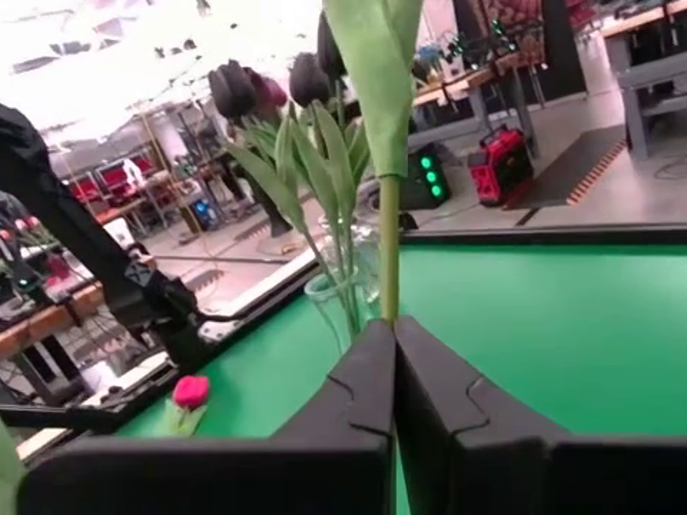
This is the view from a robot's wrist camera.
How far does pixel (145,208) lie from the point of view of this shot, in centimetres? 493.4 centimetres
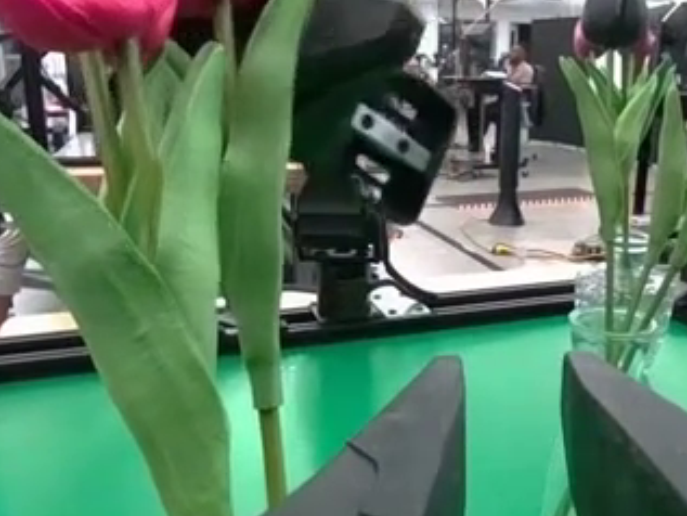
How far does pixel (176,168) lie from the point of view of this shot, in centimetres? 13.6 centimetres
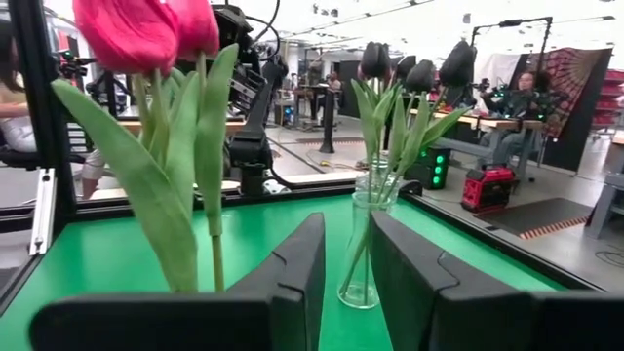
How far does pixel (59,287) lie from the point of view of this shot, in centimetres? 41.9 centimetres
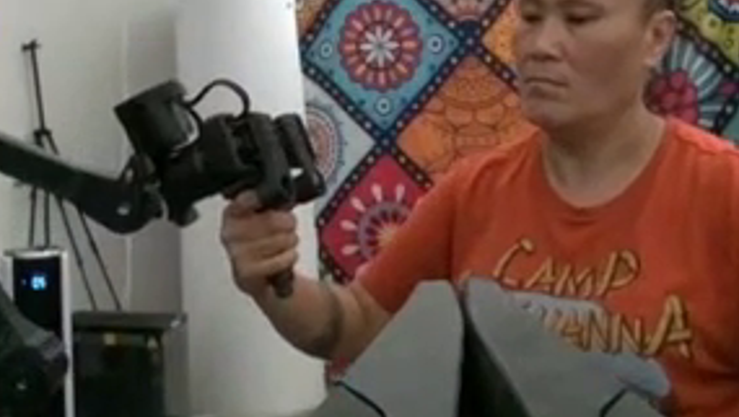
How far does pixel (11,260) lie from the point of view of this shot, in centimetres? 213.7 centimetres
